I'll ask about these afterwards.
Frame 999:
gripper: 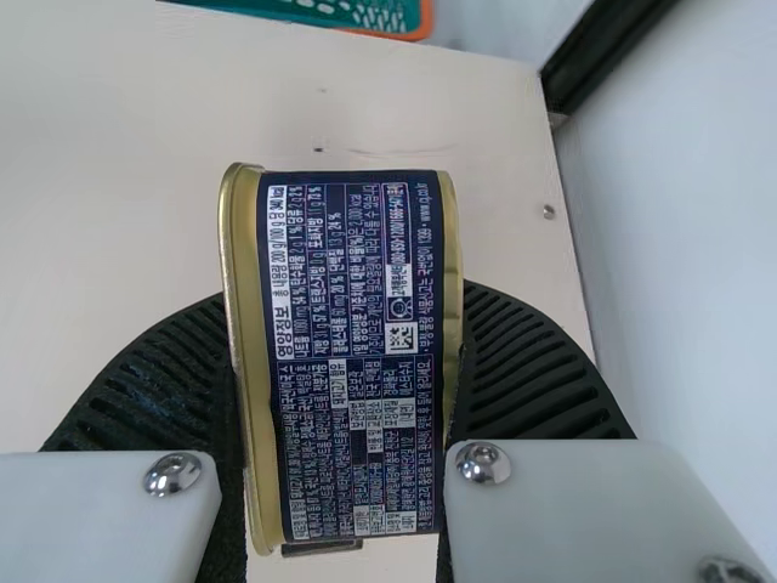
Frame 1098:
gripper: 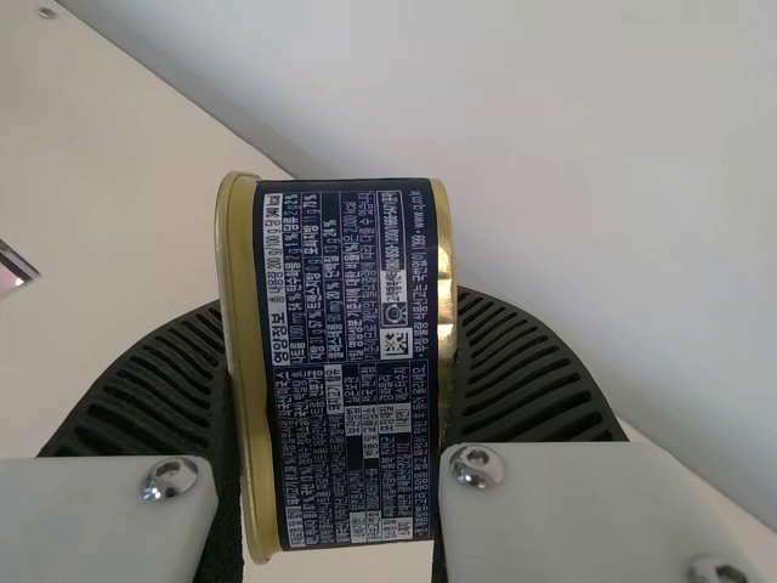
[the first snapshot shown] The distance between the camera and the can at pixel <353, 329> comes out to nine centimetres.
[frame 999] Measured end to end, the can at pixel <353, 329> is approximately eight centimetres.
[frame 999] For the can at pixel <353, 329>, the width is four centimetres.
